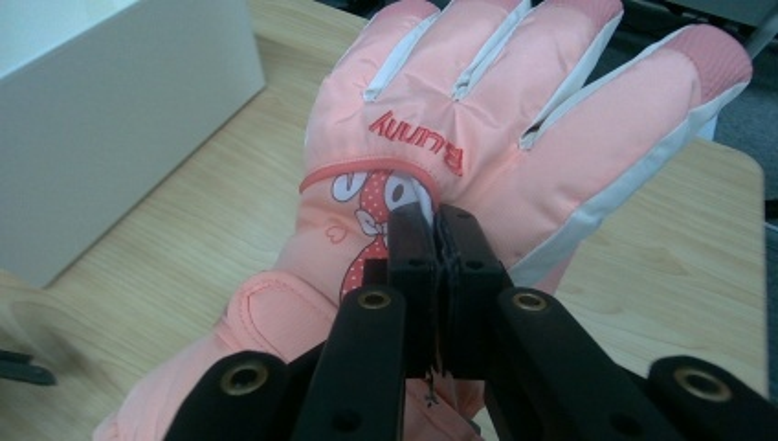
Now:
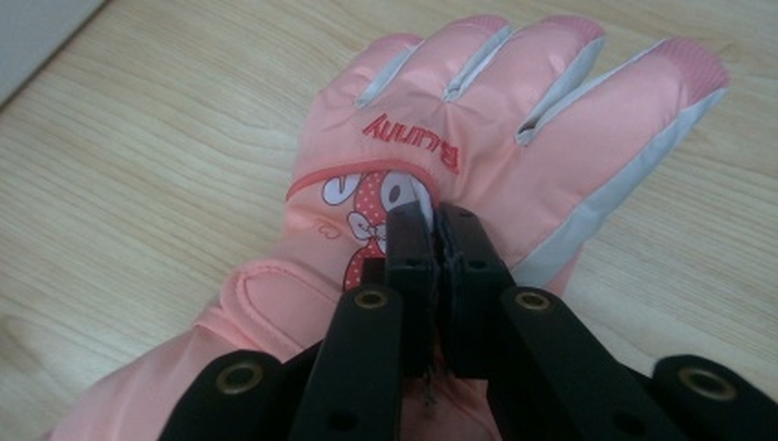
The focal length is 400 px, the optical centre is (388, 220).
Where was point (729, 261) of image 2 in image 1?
hidden
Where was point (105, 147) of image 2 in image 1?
[168, 258]
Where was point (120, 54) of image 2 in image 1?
[181, 200]
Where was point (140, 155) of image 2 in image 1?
[189, 264]
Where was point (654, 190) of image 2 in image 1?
hidden
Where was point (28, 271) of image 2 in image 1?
[116, 333]
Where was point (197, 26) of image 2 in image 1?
[230, 185]
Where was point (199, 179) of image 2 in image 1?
[224, 280]
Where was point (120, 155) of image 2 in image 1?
[177, 263]
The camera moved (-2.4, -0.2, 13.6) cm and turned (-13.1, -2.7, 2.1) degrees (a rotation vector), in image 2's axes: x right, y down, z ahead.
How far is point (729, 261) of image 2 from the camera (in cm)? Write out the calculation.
Same point in image 1: hidden, so can't triangulate
Depth ~ 17.5 cm
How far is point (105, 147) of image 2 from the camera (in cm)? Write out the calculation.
Same point in image 1: (168, 258)
Lens distortion: small
With the camera's turn undone = (168, 258) rotated by (13.1, 2.7, -2.1) degrees = (191, 174)
Disparity in x = 191 - 105 = 86 px
Pixels from centre = 191 - 388 = -197 px
Depth = (focal length * move right - pixels from centre * move ahead) / disparity = (400 * (-2.4) - (-197) * 13.6) / 86 = (-960 - (-2679.2)) / 86 = 1719.2 / 86 = 20.0 cm
